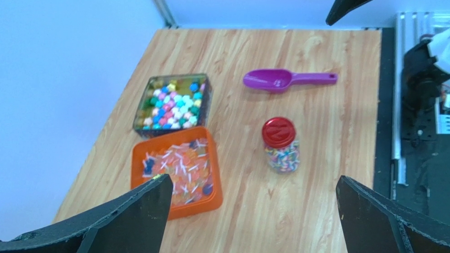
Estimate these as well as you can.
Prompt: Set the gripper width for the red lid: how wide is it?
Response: 59 mm

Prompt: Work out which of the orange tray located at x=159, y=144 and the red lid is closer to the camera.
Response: the red lid

